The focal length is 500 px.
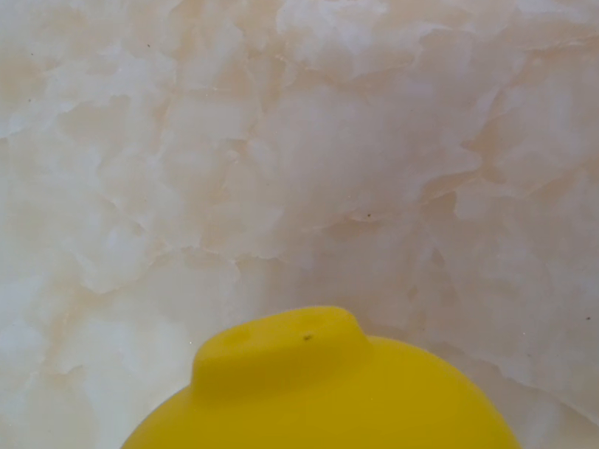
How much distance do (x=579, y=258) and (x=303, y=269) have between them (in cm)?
9.7

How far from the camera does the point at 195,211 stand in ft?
0.647

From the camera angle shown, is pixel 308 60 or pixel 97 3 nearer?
pixel 308 60

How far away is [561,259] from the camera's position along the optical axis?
167 mm

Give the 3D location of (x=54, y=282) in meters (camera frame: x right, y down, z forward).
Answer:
(-0.097, 0.022, 0.202)

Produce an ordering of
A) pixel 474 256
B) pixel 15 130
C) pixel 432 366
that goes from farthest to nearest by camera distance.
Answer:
pixel 15 130
pixel 474 256
pixel 432 366

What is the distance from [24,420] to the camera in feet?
0.634

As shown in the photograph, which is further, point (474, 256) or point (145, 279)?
point (145, 279)

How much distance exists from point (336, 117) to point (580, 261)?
0.100m

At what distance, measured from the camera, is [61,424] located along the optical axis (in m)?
0.190

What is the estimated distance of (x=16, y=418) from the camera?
0.636ft

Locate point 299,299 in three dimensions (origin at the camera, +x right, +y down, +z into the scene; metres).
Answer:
(0.000, 0.026, 0.183)

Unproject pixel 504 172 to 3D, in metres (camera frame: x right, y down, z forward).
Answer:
(0.075, -0.018, 0.177)

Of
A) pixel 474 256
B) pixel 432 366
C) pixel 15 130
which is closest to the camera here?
pixel 432 366

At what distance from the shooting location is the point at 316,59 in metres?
0.200

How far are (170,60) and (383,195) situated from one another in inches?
4.16

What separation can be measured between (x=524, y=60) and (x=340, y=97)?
0.071 m

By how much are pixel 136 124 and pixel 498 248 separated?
0.150 meters

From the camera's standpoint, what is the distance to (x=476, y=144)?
18.1 cm

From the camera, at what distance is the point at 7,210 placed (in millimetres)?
213

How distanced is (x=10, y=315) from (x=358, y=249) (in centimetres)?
14.1

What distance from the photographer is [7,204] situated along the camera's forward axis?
213mm
